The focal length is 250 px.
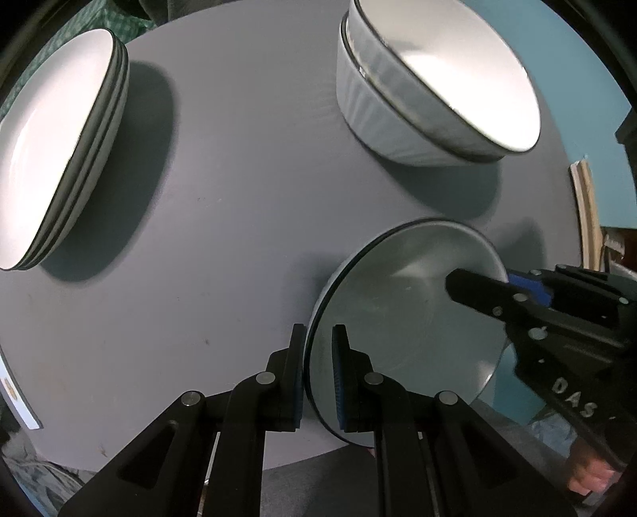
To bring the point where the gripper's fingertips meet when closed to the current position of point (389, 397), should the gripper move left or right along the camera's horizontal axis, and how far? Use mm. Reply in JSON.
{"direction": "right", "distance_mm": 23}

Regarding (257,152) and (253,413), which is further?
(257,152)

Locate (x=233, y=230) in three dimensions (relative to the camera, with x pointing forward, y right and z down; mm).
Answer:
(127, -45, -20)

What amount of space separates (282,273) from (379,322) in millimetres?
64

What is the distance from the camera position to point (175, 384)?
5.09 inches

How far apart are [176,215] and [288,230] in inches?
2.59

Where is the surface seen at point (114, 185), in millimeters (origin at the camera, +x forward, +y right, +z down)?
(108, -127, -51)

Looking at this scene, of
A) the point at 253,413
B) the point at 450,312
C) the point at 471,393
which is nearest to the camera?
the point at 253,413

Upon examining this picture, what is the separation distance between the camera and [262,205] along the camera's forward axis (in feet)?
0.419

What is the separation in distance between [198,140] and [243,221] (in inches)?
2.26

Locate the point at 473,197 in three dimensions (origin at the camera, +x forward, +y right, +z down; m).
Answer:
(0.150, 0.117, -0.052)

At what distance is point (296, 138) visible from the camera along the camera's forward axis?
4.95 inches

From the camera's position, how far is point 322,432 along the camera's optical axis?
152 millimetres

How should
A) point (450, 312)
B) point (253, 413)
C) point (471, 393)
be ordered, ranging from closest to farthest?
point (253, 413) < point (471, 393) < point (450, 312)

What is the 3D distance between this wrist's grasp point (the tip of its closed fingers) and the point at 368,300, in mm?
35

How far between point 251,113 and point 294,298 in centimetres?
11.2

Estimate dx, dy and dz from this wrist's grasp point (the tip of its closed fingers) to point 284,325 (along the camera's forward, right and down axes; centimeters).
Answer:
(0.7, -1.8, -0.1)

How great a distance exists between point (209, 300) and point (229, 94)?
12.6 centimetres

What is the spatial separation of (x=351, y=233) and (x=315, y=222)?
22 millimetres

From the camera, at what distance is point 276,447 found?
0.485ft

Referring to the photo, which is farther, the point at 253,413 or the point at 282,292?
the point at 282,292

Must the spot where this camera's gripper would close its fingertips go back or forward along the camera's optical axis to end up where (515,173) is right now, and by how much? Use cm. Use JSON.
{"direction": "forward", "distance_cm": 2.4}

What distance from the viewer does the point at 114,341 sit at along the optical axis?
11.8 cm

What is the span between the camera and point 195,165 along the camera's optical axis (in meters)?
0.118

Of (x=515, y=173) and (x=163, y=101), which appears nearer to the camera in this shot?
(x=163, y=101)

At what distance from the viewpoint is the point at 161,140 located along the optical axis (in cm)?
11.1

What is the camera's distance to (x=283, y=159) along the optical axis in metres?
0.126
